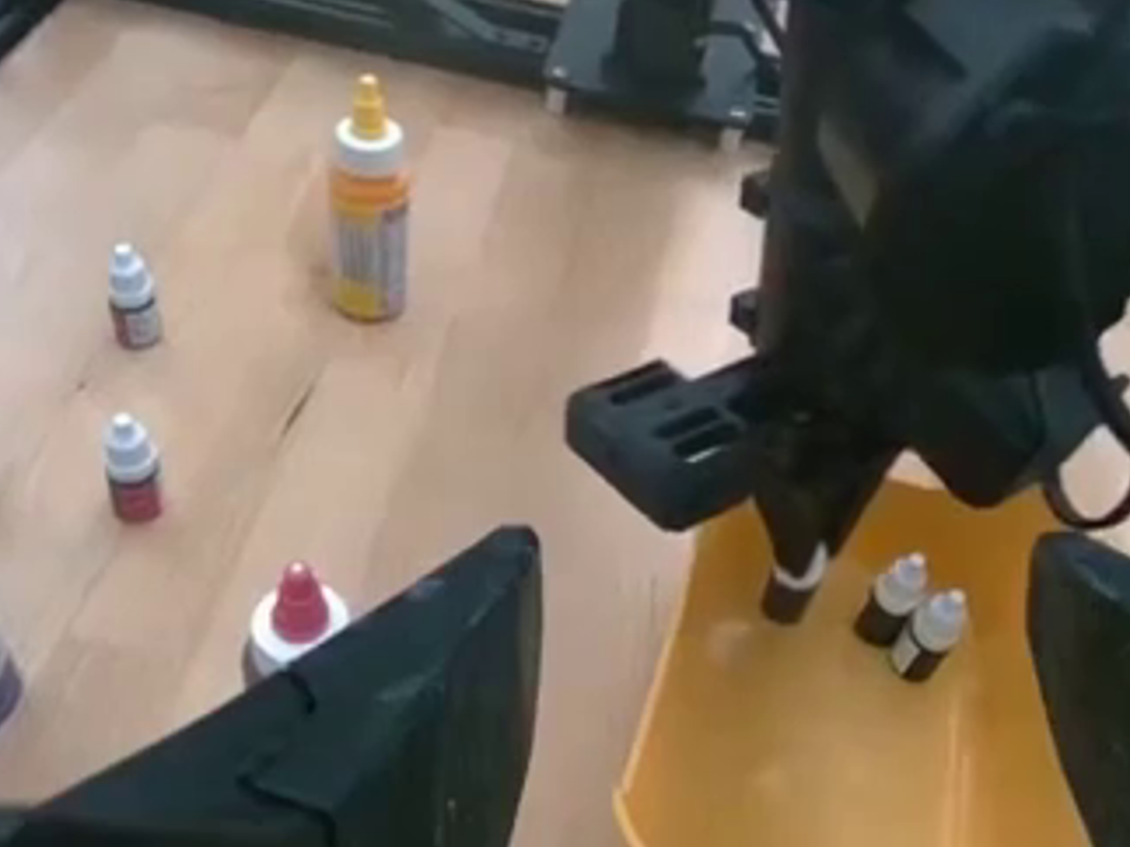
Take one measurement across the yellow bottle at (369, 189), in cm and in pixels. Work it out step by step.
Physical size ≈ 11.3 cm
Edge pixels: (369, 75), (369, 320)
Size in pixels = 320 - 75 = 245 px
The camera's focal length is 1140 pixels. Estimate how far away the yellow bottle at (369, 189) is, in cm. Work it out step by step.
Distance = focal length * physical size / size in pixels = 1140 * 11.3 / 245 = 52.6 cm
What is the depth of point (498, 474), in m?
0.486
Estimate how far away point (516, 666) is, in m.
0.094
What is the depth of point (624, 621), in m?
0.449
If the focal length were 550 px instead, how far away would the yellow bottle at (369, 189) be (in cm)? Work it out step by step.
Distance = focal length * physical size / size in pixels = 550 * 11.3 / 245 = 25.4 cm
